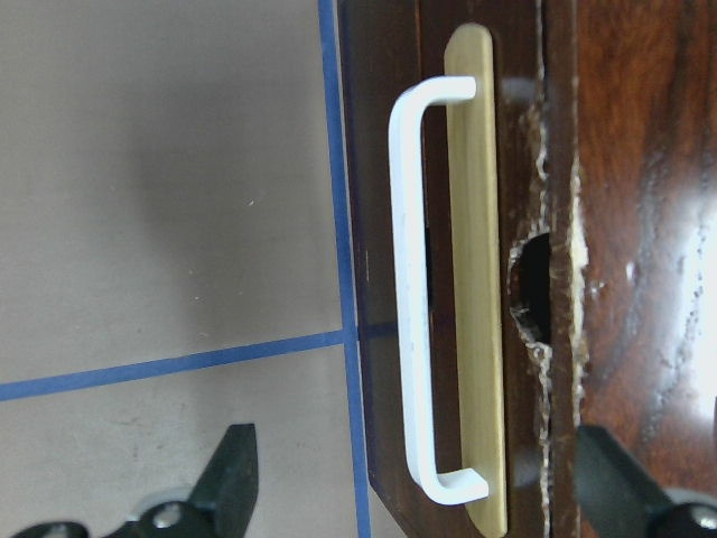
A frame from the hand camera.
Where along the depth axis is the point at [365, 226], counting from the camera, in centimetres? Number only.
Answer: 33.0
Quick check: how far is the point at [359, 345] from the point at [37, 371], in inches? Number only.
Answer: 7.9
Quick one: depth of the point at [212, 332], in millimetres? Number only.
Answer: 341
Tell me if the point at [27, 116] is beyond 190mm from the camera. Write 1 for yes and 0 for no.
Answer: 1
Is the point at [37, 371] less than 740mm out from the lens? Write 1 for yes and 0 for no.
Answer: 1
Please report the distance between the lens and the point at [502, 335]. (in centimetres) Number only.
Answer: 19.3
